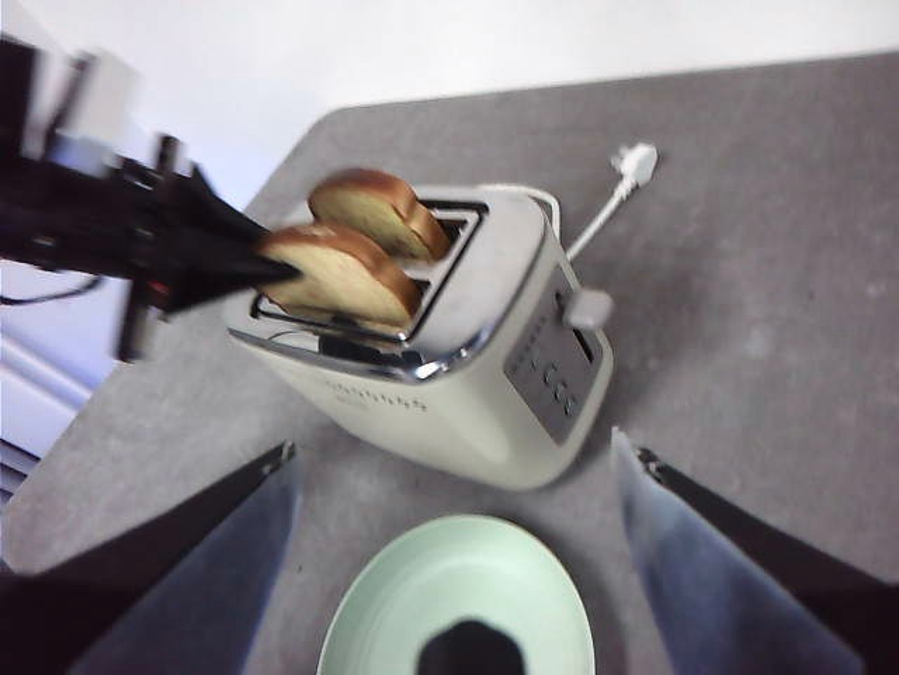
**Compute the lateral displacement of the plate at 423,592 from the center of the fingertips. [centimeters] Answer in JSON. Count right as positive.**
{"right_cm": -2.6}

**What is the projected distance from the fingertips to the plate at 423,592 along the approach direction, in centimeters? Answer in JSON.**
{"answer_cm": 24.6}

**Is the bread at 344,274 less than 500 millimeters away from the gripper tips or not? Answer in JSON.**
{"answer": true}

